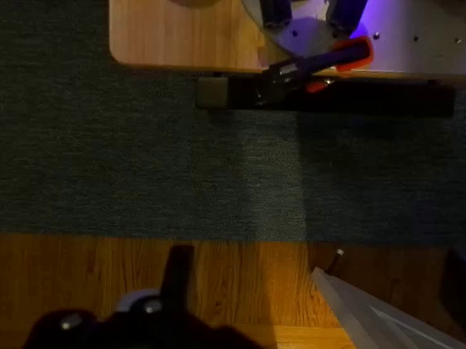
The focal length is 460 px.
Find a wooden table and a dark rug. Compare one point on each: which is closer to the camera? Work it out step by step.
Wooden table: pixel (189, 37), depth ≈ 47.1 cm
Dark rug: pixel (51, 144), depth ≈ 131.6 cm
Compare the depths: 47.1 < 131.6
Answer: wooden table
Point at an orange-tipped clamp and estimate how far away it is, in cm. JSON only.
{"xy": [313, 63], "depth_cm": 43.8}
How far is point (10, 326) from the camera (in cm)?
141.1
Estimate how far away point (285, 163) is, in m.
1.332
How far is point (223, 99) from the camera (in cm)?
126.7
